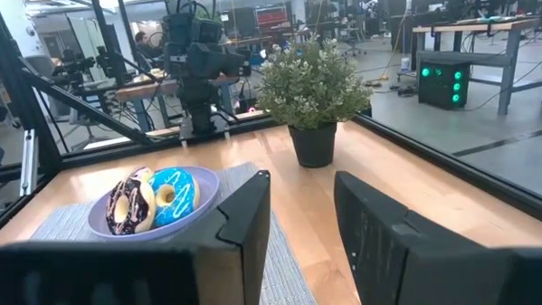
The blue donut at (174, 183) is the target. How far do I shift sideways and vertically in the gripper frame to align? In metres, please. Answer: To center the blue donut at (174, 183) on the tool axis, the gripper moves 0.149 m to the left and 0.144 m down.
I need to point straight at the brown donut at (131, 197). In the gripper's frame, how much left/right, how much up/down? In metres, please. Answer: The gripper should go 0.193 m to the left and 0.146 m down.
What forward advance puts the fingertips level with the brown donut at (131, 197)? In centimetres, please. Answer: The brown donut at (131, 197): 23.5 cm.
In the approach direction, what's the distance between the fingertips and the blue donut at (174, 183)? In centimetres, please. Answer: Around 27.2 cm forward.
